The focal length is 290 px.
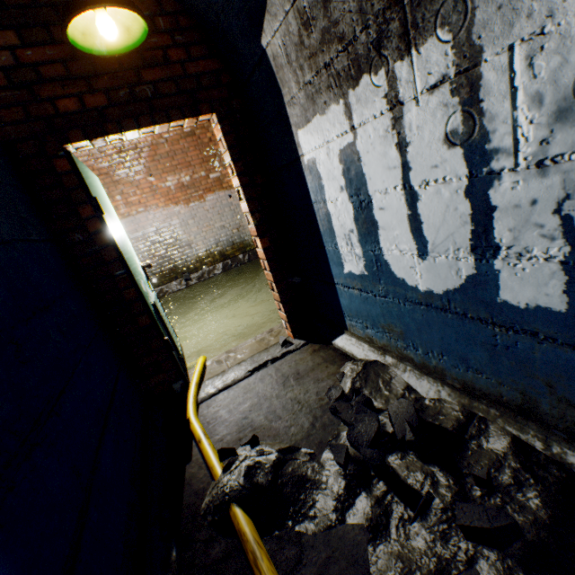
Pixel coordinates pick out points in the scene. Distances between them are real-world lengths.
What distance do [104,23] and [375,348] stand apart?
2.63 m

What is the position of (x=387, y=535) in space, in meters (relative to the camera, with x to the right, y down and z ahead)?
(0.41, 1.02, 1.18)

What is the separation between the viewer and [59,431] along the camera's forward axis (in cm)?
109

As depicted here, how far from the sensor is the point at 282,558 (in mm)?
1229

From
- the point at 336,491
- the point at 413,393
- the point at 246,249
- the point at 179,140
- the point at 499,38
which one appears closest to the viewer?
the point at 499,38

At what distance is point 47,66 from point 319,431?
2878 millimetres

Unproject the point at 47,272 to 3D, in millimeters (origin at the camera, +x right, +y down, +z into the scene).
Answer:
(-1361, -84, 1628)

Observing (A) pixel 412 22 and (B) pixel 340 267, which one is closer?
(A) pixel 412 22

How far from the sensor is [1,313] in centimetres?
107

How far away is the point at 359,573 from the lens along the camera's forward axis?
1105mm

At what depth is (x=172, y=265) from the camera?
6848mm

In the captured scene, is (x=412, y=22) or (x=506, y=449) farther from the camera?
(x=506, y=449)

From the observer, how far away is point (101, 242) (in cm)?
208

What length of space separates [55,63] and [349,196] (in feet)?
6.78

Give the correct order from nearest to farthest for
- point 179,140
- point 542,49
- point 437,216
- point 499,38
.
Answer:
1. point 542,49
2. point 499,38
3. point 437,216
4. point 179,140

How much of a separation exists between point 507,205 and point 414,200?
1.28 feet

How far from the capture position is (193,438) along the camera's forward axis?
2.07 metres

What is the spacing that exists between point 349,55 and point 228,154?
1293 millimetres

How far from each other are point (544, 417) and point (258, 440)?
1.41 m

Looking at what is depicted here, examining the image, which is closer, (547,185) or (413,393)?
(547,185)

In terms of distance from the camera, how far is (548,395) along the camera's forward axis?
115 centimetres

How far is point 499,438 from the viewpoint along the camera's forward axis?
4.37ft

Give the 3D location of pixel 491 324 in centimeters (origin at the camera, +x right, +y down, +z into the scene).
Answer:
(89, 16, 125)
